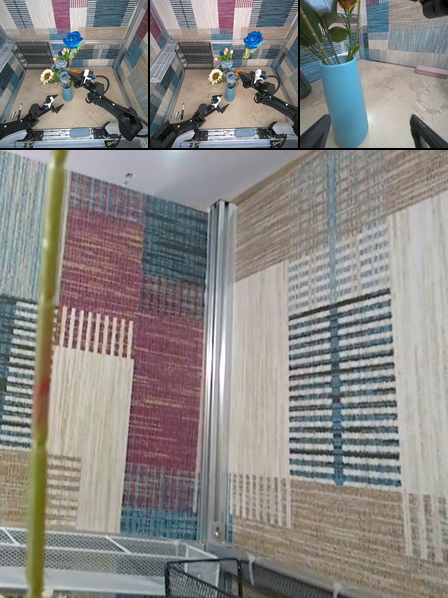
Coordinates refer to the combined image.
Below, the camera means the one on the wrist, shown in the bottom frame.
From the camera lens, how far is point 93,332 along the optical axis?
31.54 inches

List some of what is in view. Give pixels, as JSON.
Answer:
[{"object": "deep-blue rose", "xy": [45, 335]}]

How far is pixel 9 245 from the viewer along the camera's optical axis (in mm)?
721

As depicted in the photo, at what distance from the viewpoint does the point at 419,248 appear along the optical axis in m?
0.678

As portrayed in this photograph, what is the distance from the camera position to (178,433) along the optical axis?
0.888 metres

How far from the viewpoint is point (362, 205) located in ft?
2.425

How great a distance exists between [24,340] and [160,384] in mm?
244

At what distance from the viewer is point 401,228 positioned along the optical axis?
69.5 cm

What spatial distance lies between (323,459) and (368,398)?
0.096m

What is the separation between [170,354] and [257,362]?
13.5 cm

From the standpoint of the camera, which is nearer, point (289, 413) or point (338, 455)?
point (338, 455)

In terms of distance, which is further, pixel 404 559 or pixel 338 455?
pixel 338 455

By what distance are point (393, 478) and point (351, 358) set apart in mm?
139

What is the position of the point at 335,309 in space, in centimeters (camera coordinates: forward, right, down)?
(76.1, 13.1, -8.0)

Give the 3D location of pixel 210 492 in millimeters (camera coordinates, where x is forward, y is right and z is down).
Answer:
(891, -30, 180)

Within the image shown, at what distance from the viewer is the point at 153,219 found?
890mm

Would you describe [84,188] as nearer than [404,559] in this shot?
No

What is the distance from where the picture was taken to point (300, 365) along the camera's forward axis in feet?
2.625
